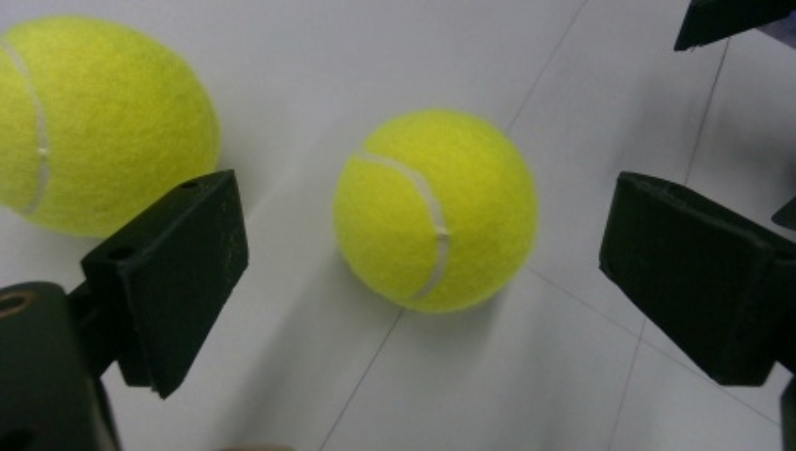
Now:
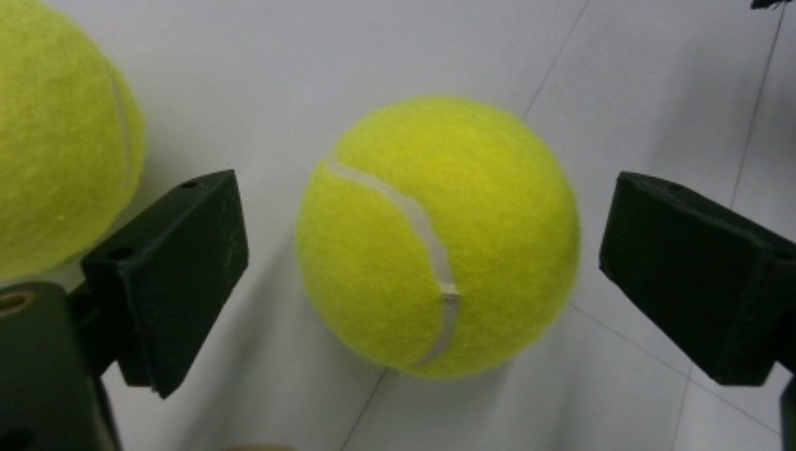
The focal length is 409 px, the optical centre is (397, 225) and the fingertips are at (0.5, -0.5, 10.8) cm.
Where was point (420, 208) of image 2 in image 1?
[423, 178]
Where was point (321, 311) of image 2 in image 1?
[353, 257]
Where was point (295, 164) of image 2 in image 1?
[326, 164]
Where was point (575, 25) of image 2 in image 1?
[550, 60]
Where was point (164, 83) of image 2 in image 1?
[226, 101]
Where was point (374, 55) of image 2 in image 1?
[388, 81]
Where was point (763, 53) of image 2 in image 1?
[707, 85]
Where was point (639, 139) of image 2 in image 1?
[602, 151]
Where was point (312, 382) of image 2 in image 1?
[339, 328]
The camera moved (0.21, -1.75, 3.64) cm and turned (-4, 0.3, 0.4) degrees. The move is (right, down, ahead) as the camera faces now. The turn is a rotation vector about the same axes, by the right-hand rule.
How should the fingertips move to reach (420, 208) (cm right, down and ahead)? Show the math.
In image 1: (423, 178)
Lens distortion: small
With the camera's turn undone = (423, 178) rotated by (4, -0.3, -0.4) degrees = (421, 149)
Disparity in y = 149 - 208 = -59 px
Pixels from centre = 149 - 225 = -76 px
Depth = (focal length * move down - pixels from centre * move ahead) / disparity = (409 * (-1.75) - (-76) * 3.64) / (-59) = (-715.75 - (-276.64)) / (-59) = -439.11 / (-59) = 7.4 cm
Right of the camera = (x - centre x) * depth / focal length = (420 - 397) * 7.4 / 409 = 0.4 cm
Down from the camera = (y - centre y) * depth / focal length = (208 - 225) * 7.4 / 409 = -0.3 cm
Offset = (right, down, depth) - fingertips = (0.4, -0.3, 7.4) - (0.5, -0.5, 10.8) = (-0.1, 0.2, -3.4) cm
Is that point where the fingertips would close? maybe
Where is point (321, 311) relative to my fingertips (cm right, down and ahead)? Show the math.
In image 1: (353, 257)
Lens distortion: small
With the camera's turn undone = (353, 257) rotated by (4, -0.3, -0.4) degrees = (351, 229)
Disparity in y = 229 - 311 = -82 px
Pixels from centre = 229 - 225 = 4 px
Depth = (focal length * move down - pixels from centre * move ahead) / disparity = (409 * (-1.75) - 4 * 3.64) / (-82) = (-715.75 - 14.56) / (-82) = -730.31 / (-82) = 8.9 cm
Right of the camera = (x - centre x) * depth / focal length = (321 - 397) * 8.9 / 409 = -1.7 cm
Down from the camera = (y - centre y) * depth / focal length = (311 - 225) * 8.9 / 409 = 1.9 cm
Offset = (right, down, depth) - fingertips = (-1.7, 1.9, 8.9) - (0.5, -0.5, 10.8) = (-2.2, 2.4, -1.9) cm
Is that point where the fingertips would close? maybe
